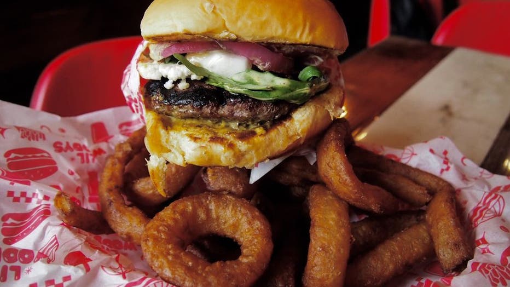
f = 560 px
For this image, determine the depth of the onion ring at pixel [114, 188]. (Unit: centimetres) Leave out the unit.
Answer: 29.7
The red onion slice at pixel [235, 47] from the surface at [334, 30], distance? (Unit: centimetres) Leave out the unit.
Answer: 5.4
How much distance separates the camera from the bottom bun? (Unit: centimetres) Leave out the unit.
Answer: 28.1
Say the depth of the beef patty. (Unit: centimetres) Leave out the unit.
Answer: 28.5
Find the real distance, not the image one, between the beef patty at pixel [211, 104] and the green leafy lettuce at pixel [265, 83]. (Unit: centimetres) Leave out the unit.
Answer: 2.9
Could you work out the distance between the bottom bun at pixel [239, 141] and the surface at [254, 12]? (Unit: centimetres) Leave out the unit.
Answer: 6.4
From where this photo was taken, how far away is the crumbled white cheese at pixel [199, 59]? (Unit: centimetres) Leave out the unit.
Answer: 29.5
